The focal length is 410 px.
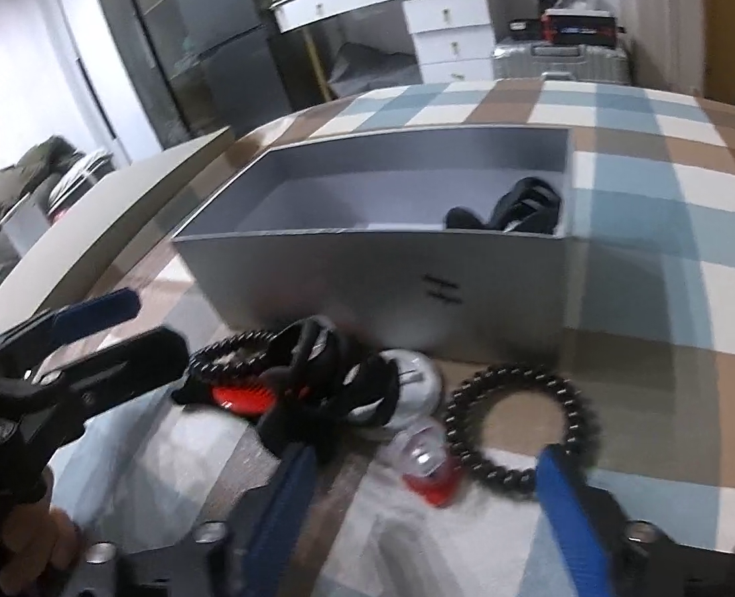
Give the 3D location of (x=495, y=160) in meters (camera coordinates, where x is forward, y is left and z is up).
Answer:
(0.197, -0.064, 0.073)

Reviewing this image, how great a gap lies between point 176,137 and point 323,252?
295.0 centimetres

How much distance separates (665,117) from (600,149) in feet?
0.434

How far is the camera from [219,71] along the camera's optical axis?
1.901 m

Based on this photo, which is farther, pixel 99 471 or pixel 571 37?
pixel 571 37

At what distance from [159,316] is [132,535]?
0.163 m

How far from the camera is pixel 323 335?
13.1 cm

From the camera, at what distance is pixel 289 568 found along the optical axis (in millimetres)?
121

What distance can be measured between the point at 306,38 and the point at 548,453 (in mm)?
2203

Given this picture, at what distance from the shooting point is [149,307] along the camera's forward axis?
11.34 inches

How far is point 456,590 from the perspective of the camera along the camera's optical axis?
0.101 meters

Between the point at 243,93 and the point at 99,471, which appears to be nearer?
the point at 99,471

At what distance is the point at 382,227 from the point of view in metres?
0.257

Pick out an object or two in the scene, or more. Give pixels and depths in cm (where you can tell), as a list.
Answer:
- clear-and-red clip (428, 466)
- silver open box (351, 279): 16.0 cm

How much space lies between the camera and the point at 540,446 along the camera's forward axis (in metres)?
0.127

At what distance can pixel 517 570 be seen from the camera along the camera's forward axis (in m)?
0.099

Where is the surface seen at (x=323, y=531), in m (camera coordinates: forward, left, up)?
(0.129, 0.018, -0.082)

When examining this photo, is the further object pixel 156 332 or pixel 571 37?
pixel 571 37
